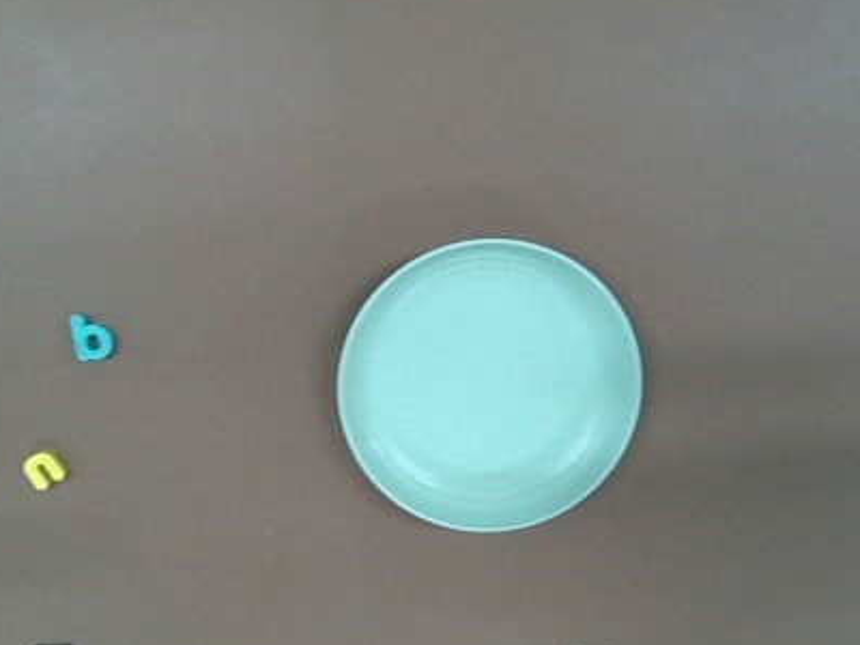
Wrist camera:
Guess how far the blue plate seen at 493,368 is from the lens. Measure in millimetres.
563
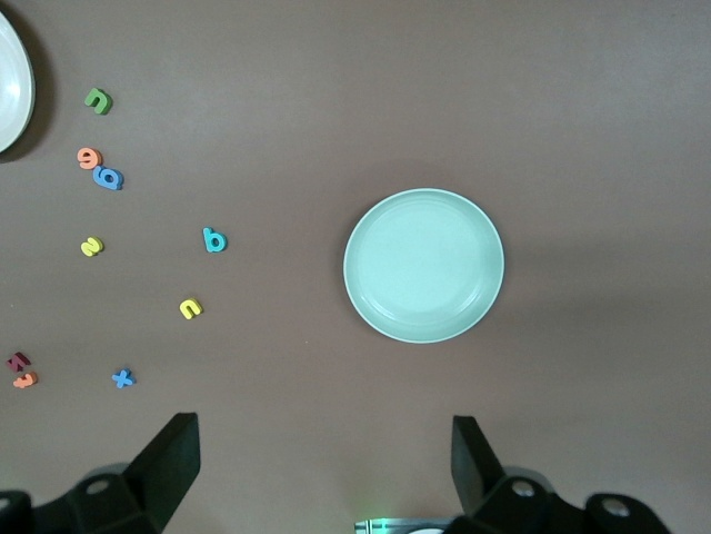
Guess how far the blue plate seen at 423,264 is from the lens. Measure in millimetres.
553
